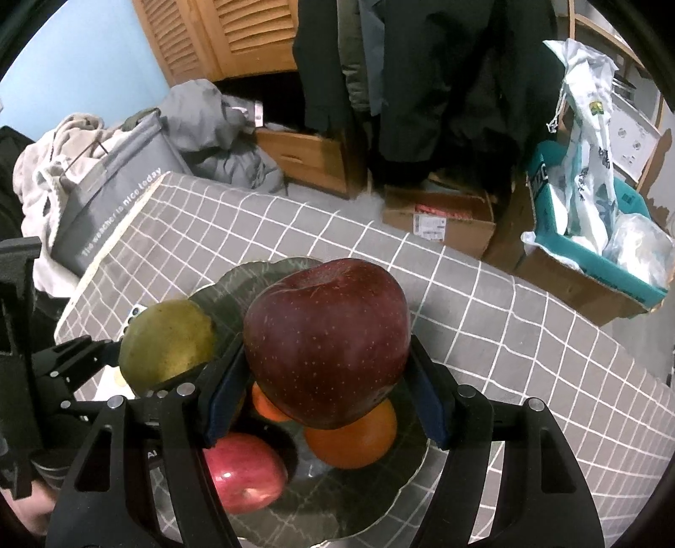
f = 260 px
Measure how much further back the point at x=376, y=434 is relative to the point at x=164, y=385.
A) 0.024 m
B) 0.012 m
A
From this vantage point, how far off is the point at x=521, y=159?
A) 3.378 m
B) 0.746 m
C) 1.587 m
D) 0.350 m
D
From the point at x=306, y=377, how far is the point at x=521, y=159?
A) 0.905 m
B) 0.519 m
B
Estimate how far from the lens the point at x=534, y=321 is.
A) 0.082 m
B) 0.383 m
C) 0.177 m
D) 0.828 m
C
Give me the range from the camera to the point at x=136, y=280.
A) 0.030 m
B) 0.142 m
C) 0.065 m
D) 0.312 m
D
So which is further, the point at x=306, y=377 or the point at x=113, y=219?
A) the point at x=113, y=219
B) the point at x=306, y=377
A
